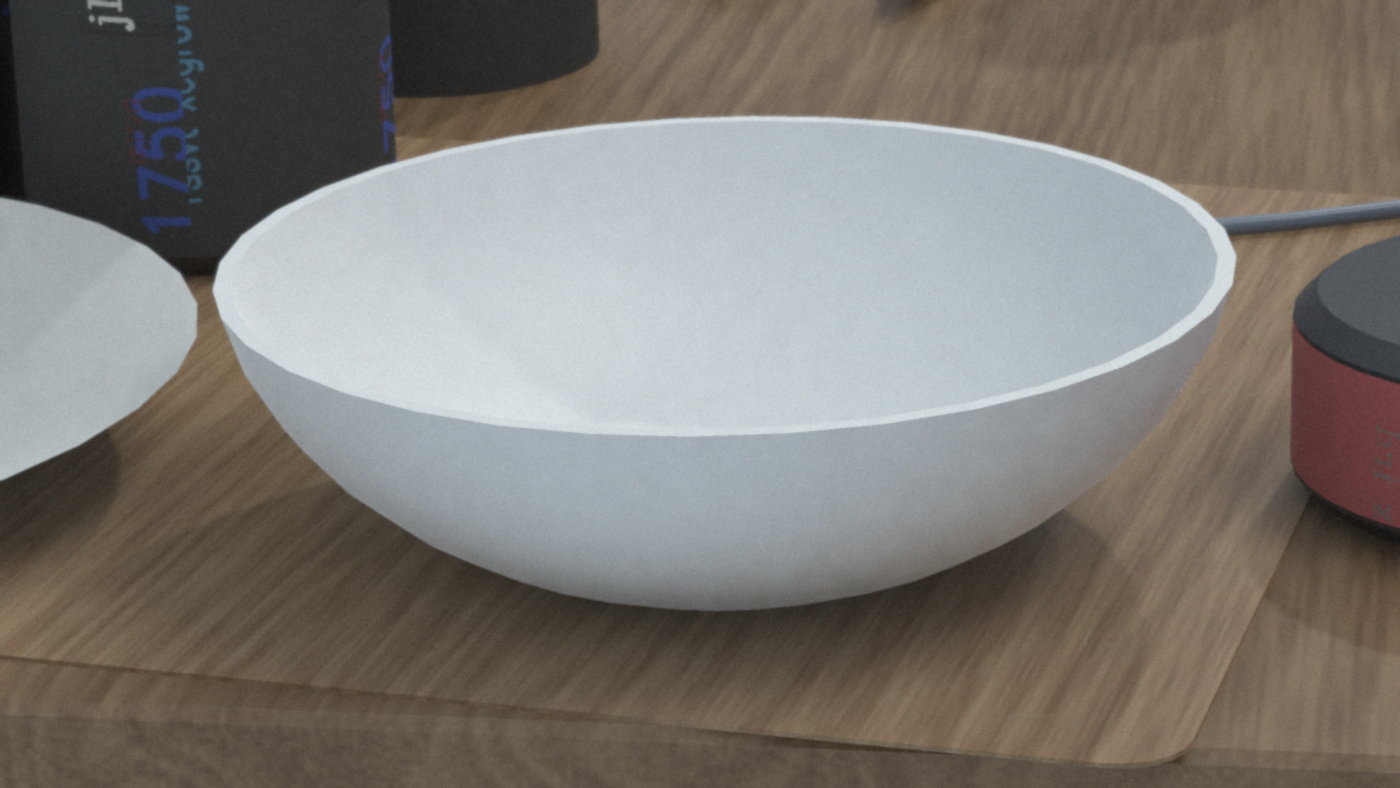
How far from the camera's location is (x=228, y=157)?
88.4 centimetres

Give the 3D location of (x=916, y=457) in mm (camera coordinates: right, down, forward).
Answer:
(33, 10, 674)

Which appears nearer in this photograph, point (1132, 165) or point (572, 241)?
point (572, 241)

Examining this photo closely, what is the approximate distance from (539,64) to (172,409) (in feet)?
0.739

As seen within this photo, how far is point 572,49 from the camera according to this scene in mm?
1034

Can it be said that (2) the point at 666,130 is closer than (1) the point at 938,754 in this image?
No

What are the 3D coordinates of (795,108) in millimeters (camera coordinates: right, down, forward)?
(21, -64, 1003)

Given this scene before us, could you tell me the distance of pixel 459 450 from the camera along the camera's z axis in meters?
0.679

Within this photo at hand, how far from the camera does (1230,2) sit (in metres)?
1.079

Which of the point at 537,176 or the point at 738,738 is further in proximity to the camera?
the point at 537,176

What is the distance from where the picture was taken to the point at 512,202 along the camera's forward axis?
0.812 meters

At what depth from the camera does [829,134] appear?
2.687 feet

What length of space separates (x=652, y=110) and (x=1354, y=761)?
1.225 feet

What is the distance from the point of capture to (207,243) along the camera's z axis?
890 millimetres

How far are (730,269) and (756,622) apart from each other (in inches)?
4.49

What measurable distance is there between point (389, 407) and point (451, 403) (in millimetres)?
104

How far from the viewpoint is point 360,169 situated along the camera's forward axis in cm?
90.3

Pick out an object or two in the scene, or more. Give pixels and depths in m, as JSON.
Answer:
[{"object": "bowl", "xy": [726, 333], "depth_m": 0.812}]
